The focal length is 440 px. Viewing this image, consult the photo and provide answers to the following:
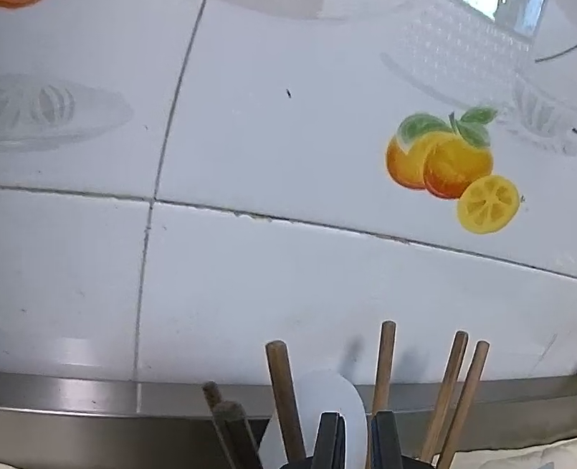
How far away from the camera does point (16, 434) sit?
0.19 meters

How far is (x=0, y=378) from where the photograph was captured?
0.20 m

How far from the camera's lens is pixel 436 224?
0.23 meters

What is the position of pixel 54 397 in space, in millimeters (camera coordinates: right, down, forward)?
(-129, 80, 203)

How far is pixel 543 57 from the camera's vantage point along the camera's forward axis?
0.629ft

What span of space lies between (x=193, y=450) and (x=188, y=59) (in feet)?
0.68

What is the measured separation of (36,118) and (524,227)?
0.27 m

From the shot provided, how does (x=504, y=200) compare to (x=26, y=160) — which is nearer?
(x=26, y=160)

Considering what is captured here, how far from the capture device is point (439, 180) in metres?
0.22

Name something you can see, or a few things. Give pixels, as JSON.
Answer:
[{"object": "white paddle", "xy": [332, 406]}]

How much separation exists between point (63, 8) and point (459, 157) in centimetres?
19.6

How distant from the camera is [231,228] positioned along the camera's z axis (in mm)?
204

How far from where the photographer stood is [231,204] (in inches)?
7.82

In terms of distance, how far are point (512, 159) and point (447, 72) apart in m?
0.07

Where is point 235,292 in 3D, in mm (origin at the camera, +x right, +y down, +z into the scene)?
(-27, 29, 223)

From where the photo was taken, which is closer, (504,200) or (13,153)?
(13,153)

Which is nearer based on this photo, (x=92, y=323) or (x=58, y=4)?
(x=58, y=4)

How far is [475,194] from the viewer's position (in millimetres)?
227
